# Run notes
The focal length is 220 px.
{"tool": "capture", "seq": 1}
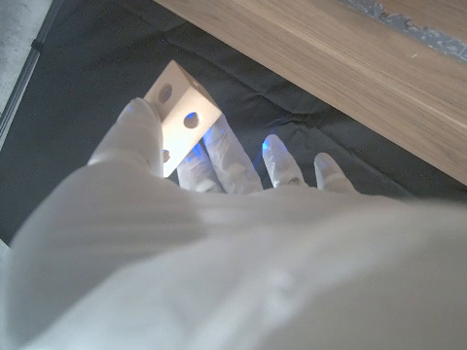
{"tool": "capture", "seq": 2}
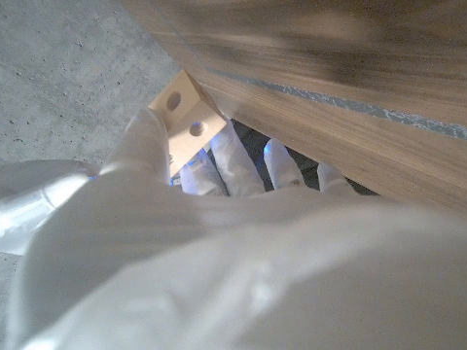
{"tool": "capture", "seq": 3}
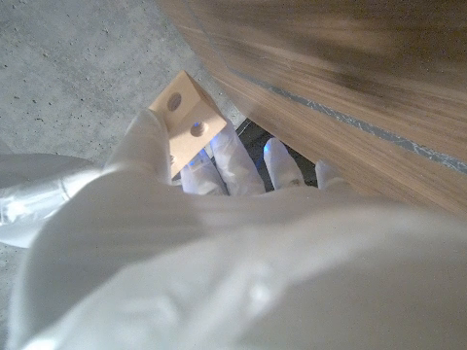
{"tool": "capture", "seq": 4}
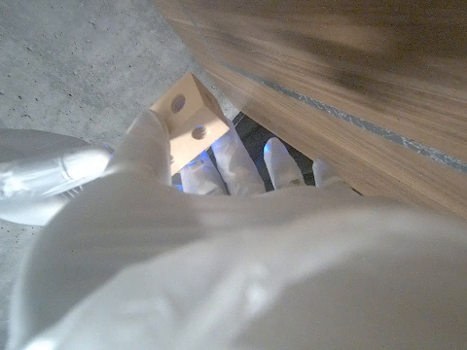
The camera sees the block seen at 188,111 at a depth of 12.3 cm.
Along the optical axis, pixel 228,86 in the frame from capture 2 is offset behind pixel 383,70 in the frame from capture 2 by 34.1 cm.
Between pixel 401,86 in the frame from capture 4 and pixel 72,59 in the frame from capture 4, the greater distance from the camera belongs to pixel 72,59 in the frame from capture 4.
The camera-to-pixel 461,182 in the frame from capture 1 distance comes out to 38.6 cm.
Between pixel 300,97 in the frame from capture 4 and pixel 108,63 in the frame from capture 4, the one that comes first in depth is pixel 300,97 in the frame from capture 4.
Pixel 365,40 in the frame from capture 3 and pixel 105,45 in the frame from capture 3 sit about 63.5 cm from each other.
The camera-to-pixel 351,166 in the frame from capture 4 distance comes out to 36.2 cm.
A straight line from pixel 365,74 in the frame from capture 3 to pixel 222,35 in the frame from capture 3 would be 28.6 cm long.
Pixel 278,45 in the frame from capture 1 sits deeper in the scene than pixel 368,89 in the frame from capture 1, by 5.4 cm.
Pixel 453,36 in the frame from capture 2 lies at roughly 12.2 cm from the camera.
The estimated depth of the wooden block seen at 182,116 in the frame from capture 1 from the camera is 12.0 cm.
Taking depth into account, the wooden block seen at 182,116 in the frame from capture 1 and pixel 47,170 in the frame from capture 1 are 76.9 cm apart.
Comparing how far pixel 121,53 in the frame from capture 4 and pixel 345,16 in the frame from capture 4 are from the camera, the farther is pixel 121,53 in the frame from capture 4.
